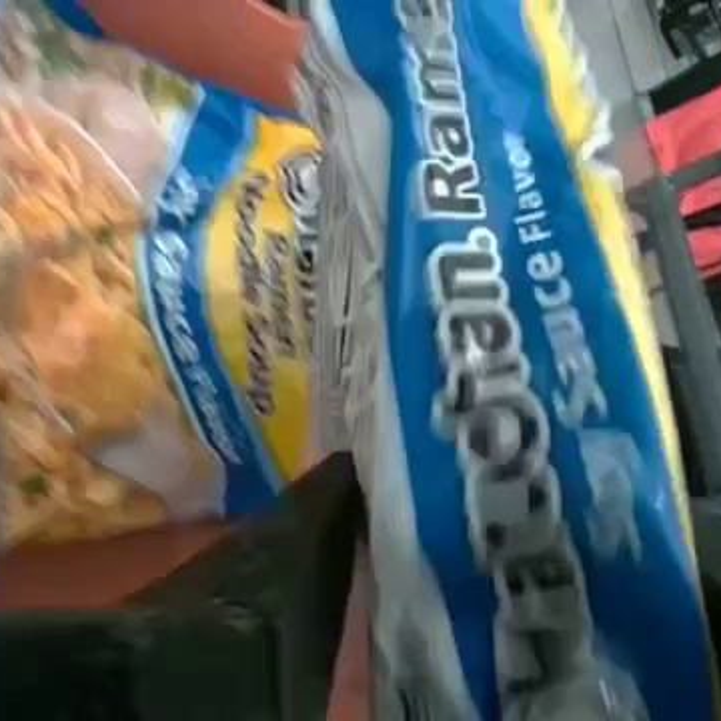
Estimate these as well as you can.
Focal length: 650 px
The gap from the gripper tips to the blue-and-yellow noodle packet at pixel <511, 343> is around 1.6 in.
